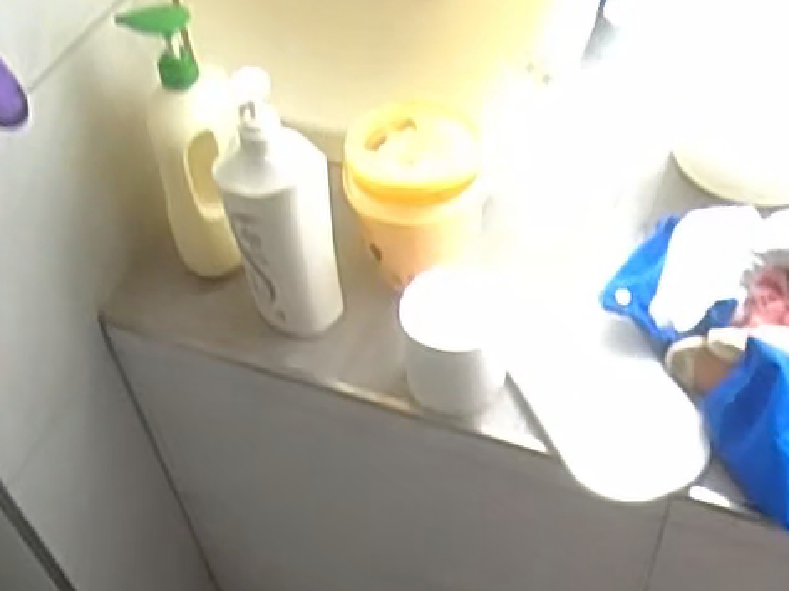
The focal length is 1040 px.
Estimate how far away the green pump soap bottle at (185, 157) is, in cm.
98.2
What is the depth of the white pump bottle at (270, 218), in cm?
93.8
